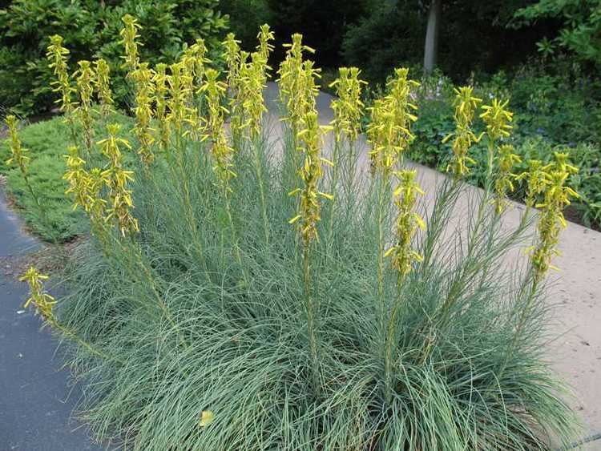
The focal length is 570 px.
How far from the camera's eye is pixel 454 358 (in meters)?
2.63

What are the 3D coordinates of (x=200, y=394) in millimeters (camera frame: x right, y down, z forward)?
(-445, 754, 2541)

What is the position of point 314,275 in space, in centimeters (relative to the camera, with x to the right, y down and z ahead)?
(6, 23, 257)

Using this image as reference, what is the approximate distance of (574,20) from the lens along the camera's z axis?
6902mm

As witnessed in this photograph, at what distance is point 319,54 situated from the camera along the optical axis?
52.5 feet

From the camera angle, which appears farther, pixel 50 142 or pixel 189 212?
pixel 50 142

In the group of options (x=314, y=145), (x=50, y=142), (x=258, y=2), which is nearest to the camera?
(x=314, y=145)

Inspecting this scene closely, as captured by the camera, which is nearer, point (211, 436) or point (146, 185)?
point (211, 436)

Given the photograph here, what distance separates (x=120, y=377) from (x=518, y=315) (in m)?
1.91

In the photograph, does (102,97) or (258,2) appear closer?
(102,97)

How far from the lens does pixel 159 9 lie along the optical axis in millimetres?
7609

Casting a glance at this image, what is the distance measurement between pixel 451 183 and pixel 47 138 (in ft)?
18.3

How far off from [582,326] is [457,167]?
183 cm

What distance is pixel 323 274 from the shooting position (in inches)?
113

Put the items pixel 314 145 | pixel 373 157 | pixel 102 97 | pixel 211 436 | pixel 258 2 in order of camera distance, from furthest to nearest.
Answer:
pixel 258 2 > pixel 102 97 > pixel 373 157 > pixel 211 436 > pixel 314 145

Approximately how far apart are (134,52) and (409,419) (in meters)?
2.44

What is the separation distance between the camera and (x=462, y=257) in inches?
105

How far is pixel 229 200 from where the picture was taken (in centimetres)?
336

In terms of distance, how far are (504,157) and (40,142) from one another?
593 centimetres

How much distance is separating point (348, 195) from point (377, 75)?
31.6ft

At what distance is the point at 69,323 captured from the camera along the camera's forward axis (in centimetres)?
341

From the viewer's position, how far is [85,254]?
3939 millimetres

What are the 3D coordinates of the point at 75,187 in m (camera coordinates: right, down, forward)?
(-0.97, -0.16, 2.46)
